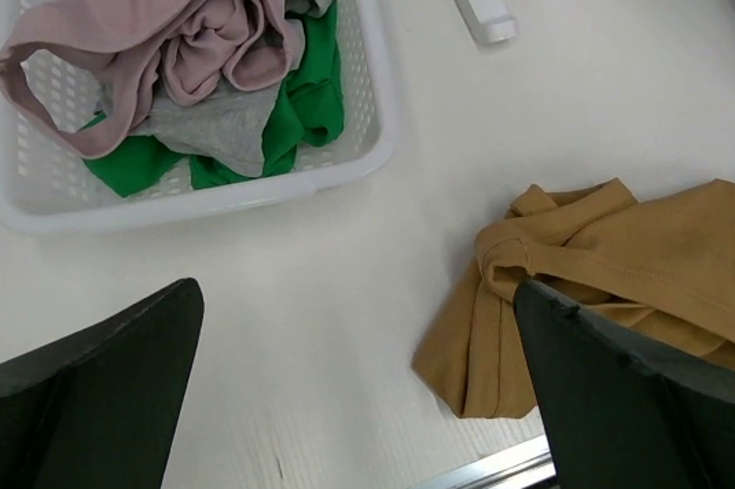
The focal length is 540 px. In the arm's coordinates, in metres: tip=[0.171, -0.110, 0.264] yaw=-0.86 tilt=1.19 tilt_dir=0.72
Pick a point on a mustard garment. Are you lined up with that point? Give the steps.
Mustard garment: at (699, 268)
Where the gripper would land, going straight down: (374, 363)
Gap right in the image ≈ 0.223 m
Gap up in the image ≈ 0.060 m
Image right, in the arm's axes = (cos(yaw), sin(yaw)) = (cos(-0.86), sin(-0.86)) = (0.652, -0.758)
Image up, in the arm's axes = (-sin(yaw), cos(yaw)) = (0.758, 0.652)
Move = gap right × image right + gap up × image up = 0.223 × (0.652, -0.758) + 0.060 × (0.758, 0.652) = (0.191, -0.130) m
New position = tip + move = (0.171, -0.110) + (0.191, -0.130) = (0.362, -0.240) m
Length of the move = √(0.191² + (-0.130)²) = 0.231 m
Lined up (within 0.02 m)? 0.231 ≥ 0.02, so no
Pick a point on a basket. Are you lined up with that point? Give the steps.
Basket: at (43, 190)
Where the gripper would land, going straight down: (374, 363)
Gap right in the image ≈ -0.224 m
Gap up in the image ≈ 0.107 m
Image right, in the arm's axes = (cos(yaw), sin(yaw)) = (cos(-0.86), sin(-0.86)) = (0.652, -0.758)
Image up, in the arm's axes = (-sin(yaw), cos(yaw)) = (0.758, 0.652)
Move = gap right × image right + gap up × image up = -0.224 × (0.652, -0.758) + 0.107 × (0.758, 0.652) = (-0.065, 0.240) m
New position = tip + move = (0.171, -0.110) + (-0.065, 0.240) = (0.106, 0.130) m
Length of the move = √((-0.065)² + 0.240²) = 0.249 m
Lined up (within 0.02 m)? 0.249 ≥ 0.02, so no
